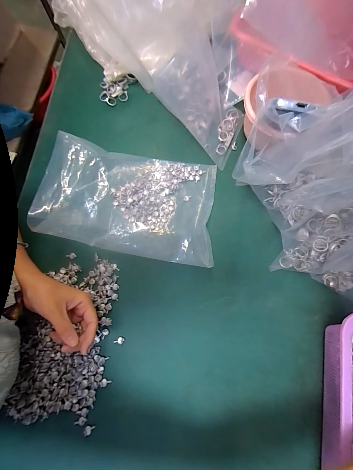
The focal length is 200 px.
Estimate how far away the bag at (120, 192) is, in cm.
34.1
